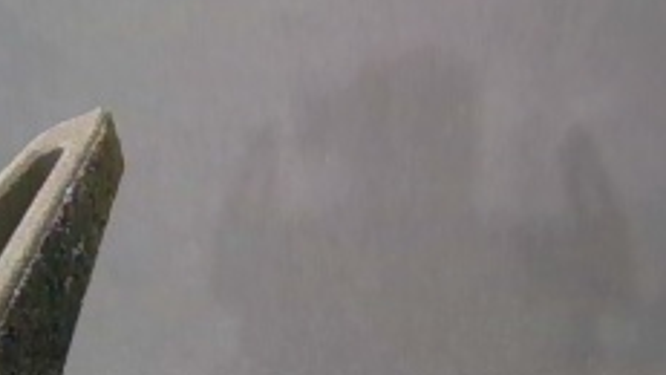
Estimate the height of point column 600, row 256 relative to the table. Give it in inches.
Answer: Approximately 0.0 inches
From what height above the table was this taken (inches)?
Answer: Approximately 11.3 inches
